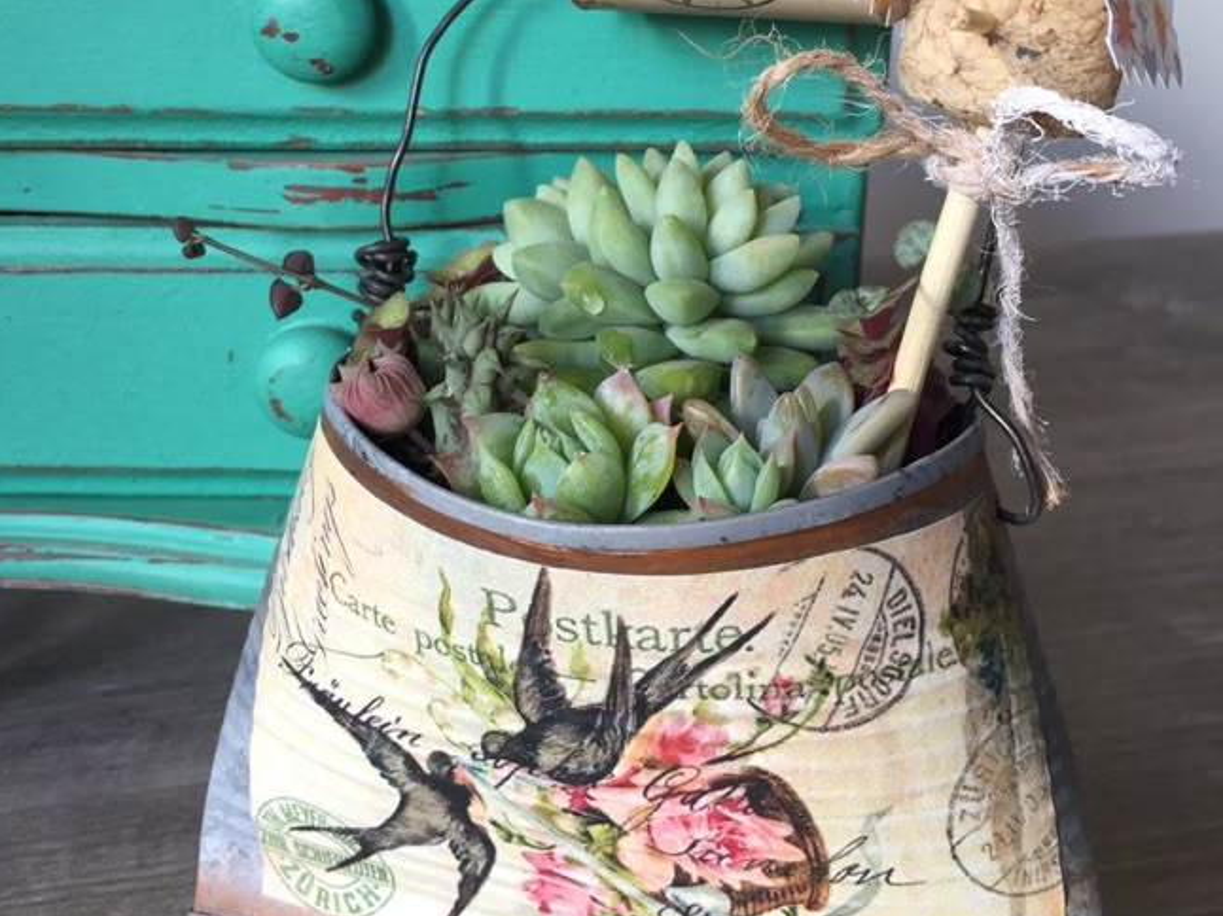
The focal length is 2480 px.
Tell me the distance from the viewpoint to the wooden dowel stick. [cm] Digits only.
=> 33.0
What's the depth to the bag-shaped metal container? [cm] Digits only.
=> 32.0
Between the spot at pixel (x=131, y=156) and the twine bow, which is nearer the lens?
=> twine bow
